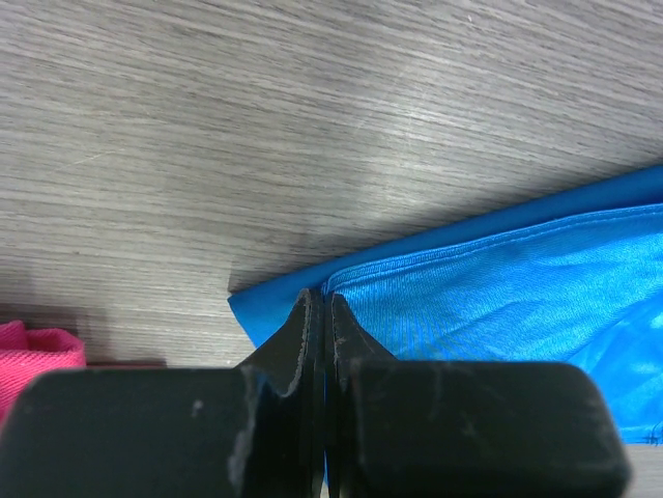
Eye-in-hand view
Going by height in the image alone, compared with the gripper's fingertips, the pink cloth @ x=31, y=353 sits lower.
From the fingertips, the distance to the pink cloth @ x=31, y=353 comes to 10.2 cm.
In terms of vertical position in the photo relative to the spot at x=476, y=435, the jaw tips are further up.
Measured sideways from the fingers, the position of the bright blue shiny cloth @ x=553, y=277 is 10.5 cm right.
